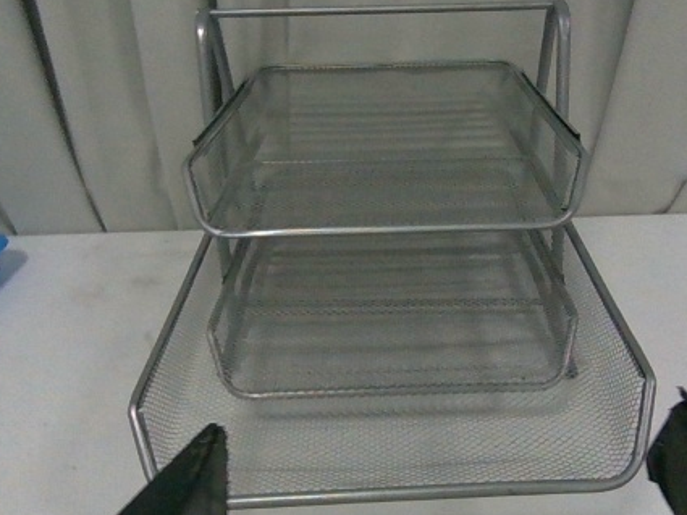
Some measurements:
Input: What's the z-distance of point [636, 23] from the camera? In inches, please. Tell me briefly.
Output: The camera sees point [636, 23] at a depth of 24.9 inches.
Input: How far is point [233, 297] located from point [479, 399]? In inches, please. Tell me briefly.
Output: Point [233, 297] and point [479, 399] sit about 8.4 inches from each other.
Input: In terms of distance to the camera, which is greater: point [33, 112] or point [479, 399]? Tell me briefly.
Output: Checking point [33, 112] against point [479, 399], the farther from the camera turns out to be point [33, 112].
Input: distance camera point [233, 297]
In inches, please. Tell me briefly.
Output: Point [233, 297] is at a depth of 20.9 inches.
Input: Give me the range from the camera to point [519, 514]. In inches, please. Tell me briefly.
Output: The estimated depth of point [519, 514] from the camera is 15.5 inches.
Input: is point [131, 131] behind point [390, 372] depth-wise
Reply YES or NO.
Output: YES
